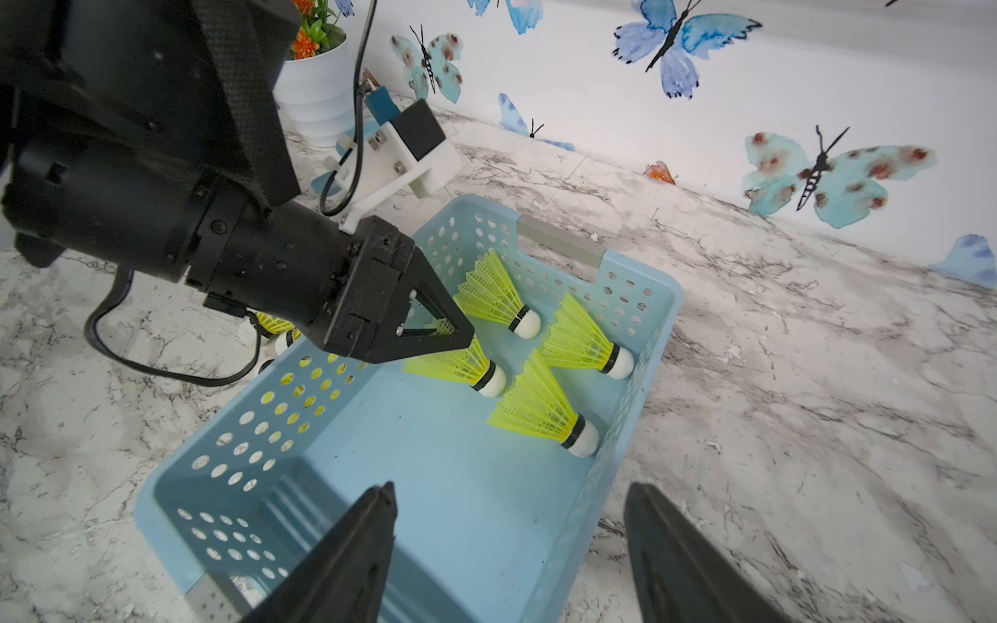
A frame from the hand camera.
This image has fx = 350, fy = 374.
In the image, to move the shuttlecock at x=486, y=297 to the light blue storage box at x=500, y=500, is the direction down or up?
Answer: Down.
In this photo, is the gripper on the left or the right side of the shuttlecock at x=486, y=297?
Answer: Right.
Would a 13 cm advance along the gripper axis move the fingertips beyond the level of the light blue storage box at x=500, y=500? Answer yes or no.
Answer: Yes.
